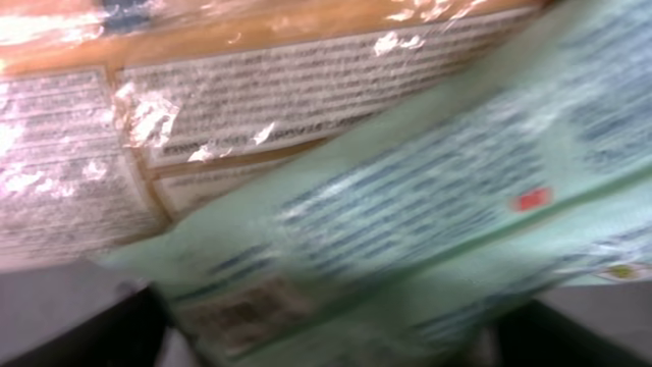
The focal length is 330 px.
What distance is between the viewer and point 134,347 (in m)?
0.08

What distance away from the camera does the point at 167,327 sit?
9.4 cm

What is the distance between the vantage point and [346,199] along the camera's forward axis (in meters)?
0.07

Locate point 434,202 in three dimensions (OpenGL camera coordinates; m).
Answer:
(0.023, -0.004, -0.071)

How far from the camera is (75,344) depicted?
63 mm

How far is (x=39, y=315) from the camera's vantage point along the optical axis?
99mm

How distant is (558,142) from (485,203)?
20mm

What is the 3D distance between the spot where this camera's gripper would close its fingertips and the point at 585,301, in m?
0.09

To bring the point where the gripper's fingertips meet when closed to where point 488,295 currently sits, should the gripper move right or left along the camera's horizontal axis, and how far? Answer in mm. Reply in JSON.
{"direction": "right", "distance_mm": 37}

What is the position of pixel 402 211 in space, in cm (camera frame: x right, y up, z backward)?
(1.6, -0.6, -7.1)

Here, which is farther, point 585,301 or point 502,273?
point 585,301

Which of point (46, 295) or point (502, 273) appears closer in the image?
point (502, 273)

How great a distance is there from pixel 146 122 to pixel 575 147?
9.3 centimetres

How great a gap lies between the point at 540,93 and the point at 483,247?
3.4cm

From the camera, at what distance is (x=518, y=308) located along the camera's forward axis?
7.5 centimetres

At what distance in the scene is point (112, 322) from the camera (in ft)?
0.24

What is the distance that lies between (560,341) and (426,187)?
39mm

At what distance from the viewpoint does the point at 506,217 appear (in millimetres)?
70

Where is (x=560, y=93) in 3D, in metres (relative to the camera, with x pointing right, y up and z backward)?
(0.048, 0.019, -0.068)

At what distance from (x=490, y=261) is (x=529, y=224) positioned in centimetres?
1.1

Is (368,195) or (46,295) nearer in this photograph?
(368,195)

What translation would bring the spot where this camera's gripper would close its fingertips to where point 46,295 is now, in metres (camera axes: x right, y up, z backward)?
(-0.083, 0.001, -0.003)

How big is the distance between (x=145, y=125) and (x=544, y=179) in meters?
0.09

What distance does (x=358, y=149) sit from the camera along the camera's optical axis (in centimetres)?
7.2
